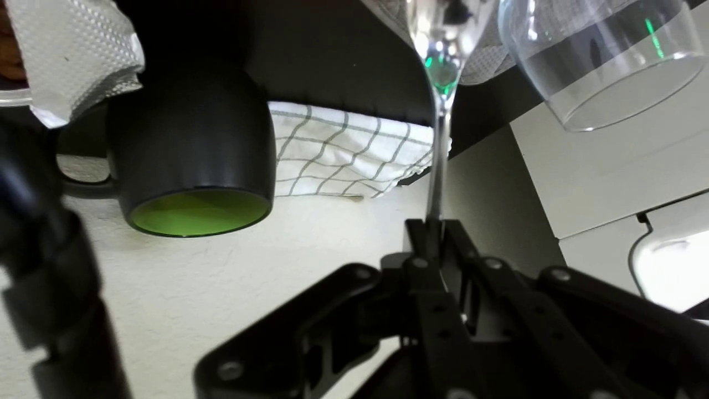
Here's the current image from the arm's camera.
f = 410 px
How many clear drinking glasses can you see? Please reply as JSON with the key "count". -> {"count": 1}
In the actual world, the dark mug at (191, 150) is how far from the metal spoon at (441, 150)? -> 141 millimeters
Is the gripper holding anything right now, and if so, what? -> The gripper is holding a shiny metal spoon by its handle.
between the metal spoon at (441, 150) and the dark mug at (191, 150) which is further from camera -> The dark mug
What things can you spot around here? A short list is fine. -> Black mug with green inside, clear glass, metal spoon, checked cloth, white paper towel, black gripper
